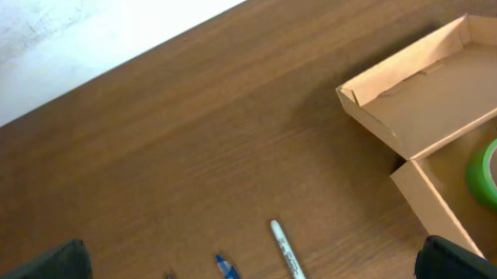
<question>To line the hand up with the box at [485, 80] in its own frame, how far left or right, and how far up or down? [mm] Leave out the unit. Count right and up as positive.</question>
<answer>(254, -40)</answer>
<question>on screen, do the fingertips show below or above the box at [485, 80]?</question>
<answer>below</answer>
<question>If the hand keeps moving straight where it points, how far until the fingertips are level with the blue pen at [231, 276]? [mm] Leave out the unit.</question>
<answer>240</answer>
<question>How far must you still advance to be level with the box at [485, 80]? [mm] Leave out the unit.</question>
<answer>294</answer>
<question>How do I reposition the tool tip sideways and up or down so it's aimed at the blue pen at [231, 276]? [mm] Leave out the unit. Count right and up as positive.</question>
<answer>(-33, -282)</answer>
